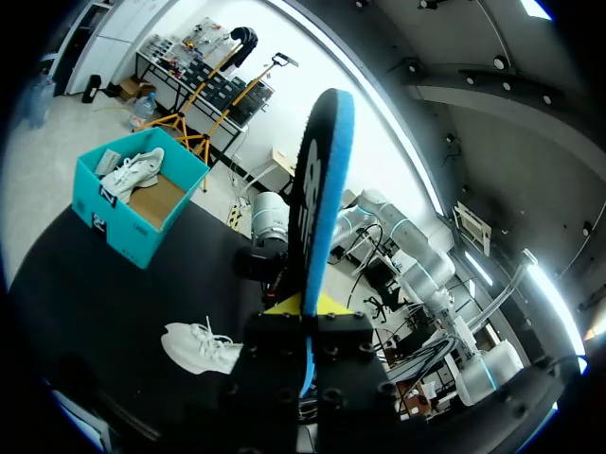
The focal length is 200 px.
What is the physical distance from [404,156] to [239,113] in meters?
3.212

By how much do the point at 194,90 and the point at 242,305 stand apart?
9.656ft

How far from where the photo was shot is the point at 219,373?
325 millimetres

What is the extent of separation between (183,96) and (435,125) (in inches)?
182.04

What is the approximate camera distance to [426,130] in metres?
3.064

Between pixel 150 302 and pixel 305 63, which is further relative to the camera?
pixel 305 63

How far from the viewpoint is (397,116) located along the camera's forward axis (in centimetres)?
267.5

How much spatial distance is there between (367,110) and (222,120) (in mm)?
2473

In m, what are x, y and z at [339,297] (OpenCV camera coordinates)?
(0.512, 1.199, 3.017)

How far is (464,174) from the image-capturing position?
366.8 centimetres

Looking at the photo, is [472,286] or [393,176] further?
[472,286]

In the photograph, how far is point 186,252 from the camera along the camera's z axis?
0.515m

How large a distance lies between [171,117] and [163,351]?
3020mm

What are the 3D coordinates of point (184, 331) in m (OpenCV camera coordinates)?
(-0.248, 0.219, 0.301)

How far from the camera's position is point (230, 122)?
7.566ft

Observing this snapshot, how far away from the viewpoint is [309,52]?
235.3 centimetres

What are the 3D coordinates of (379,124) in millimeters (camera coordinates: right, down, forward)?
(1319, -1811, 3187)

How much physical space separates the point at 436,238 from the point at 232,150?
545.1 cm

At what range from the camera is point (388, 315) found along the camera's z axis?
3.960 metres

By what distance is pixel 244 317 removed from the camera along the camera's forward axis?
0.524m

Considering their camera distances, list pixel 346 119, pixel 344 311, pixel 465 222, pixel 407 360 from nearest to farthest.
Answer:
pixel 346 119, pixel 344 311, pixel 407 360, pixel 465 222

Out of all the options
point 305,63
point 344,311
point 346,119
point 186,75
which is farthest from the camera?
point 305,63

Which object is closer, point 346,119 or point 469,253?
point 346,119
